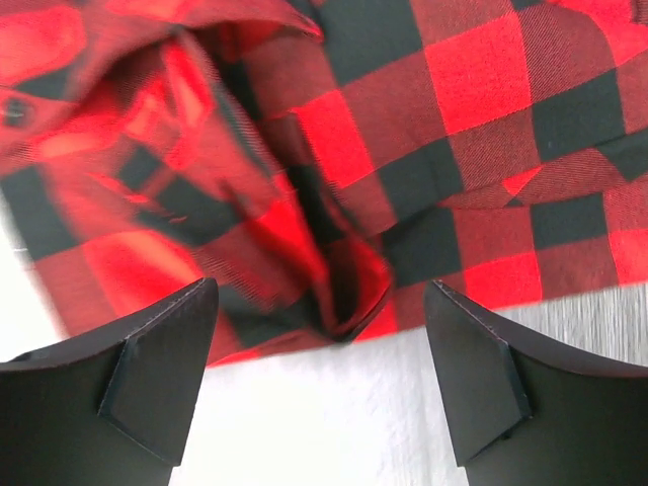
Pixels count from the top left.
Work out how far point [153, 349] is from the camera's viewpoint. 3.8 inches.
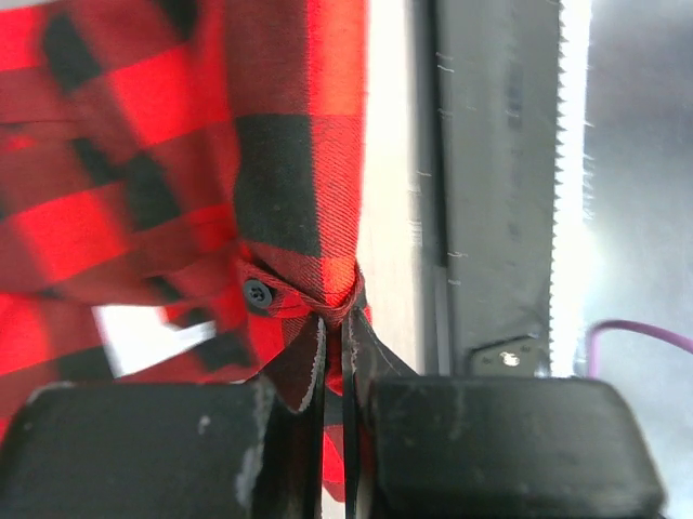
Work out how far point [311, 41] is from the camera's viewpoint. 5.5 inches.
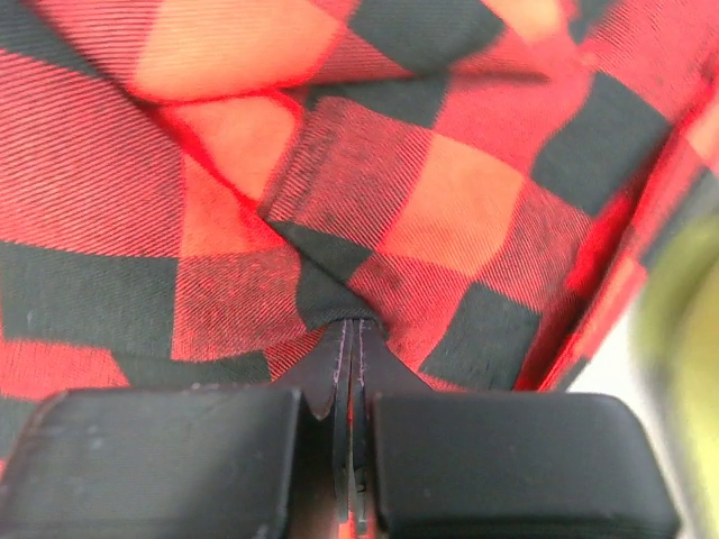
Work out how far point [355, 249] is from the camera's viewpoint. 5.4 inches.
